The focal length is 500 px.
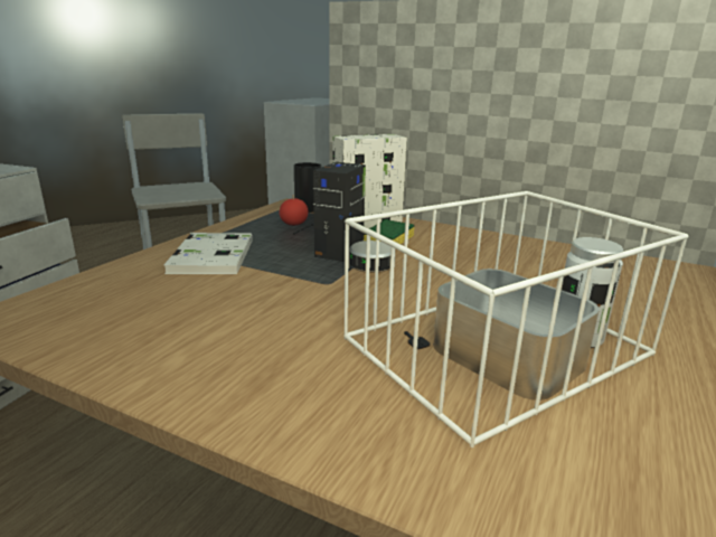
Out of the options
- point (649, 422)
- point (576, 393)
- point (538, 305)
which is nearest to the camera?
point (649, 422)

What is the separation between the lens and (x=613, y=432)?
51.6 centimetres

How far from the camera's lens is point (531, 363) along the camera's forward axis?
1.803ft

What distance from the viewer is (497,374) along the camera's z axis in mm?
588

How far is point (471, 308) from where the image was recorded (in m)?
0.595

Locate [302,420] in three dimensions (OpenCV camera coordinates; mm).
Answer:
(-58, 159, 528)

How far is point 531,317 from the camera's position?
68.6 centimetres

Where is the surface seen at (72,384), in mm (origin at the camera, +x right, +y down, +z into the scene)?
(-325, 132, 581)

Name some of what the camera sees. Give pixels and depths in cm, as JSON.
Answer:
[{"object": "book", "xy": [209, 254], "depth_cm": 92.7}, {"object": "bin", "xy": [506, 332], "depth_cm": 56.4}, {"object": "can", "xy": [360, 252], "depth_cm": 90.1}, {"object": "box", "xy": [337, 206], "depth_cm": 91.5}]

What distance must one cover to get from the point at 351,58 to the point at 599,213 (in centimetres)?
98.3

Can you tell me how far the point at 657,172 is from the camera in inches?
46.47

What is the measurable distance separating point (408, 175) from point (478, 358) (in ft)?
3.123

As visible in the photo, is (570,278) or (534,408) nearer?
(534,408)

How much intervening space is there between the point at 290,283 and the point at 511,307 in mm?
365

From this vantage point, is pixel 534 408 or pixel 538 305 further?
pixel 538 305

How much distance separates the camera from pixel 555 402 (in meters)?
0.552

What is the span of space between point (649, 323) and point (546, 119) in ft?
2.267

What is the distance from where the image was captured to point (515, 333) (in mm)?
555
